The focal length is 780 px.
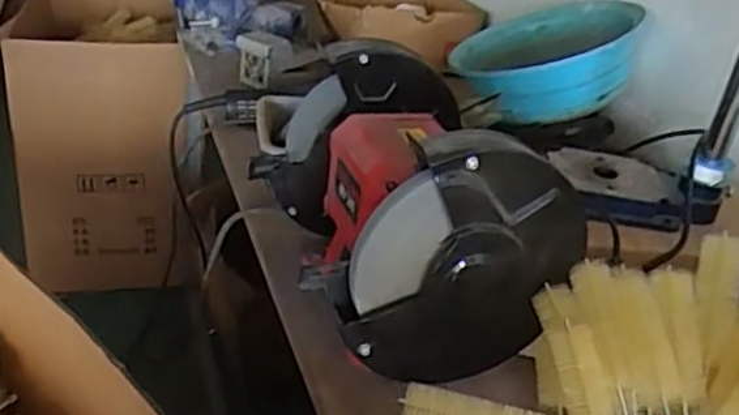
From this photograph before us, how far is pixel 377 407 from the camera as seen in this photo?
2.265ft

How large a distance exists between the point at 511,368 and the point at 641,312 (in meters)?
0.168

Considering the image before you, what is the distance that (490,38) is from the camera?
1.298m

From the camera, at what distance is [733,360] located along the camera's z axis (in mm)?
618

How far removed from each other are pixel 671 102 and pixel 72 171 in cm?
128.7

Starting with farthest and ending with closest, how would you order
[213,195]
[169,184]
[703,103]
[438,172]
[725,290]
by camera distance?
[169,184]
[213,195]
[703,103]
[725,290]
[438,172]

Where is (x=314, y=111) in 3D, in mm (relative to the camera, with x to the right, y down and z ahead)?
(-59, -102, 835)

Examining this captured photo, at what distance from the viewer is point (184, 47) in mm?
1647

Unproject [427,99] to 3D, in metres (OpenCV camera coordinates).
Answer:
(0.064, -0.118, 0.862)

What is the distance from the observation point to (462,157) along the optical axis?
1.961 feet

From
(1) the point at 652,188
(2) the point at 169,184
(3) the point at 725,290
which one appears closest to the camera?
(3) the point at 725,290

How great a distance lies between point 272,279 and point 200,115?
17.37 inches

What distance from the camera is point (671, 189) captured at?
2.849 ft

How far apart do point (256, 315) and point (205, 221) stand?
292mm

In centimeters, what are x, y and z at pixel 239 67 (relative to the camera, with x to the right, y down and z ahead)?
(-22.9, -24.8, 138.3)

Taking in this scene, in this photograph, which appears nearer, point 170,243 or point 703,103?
point 703,103

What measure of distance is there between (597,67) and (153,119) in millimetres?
1007

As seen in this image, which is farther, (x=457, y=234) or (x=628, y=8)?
(x=628, y=8)

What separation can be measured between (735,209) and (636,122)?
34.1cm

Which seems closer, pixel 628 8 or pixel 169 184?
pixel 628 8

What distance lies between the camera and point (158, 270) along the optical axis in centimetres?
190.7

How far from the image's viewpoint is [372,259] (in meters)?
0.630

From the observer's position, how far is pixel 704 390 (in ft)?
2.028
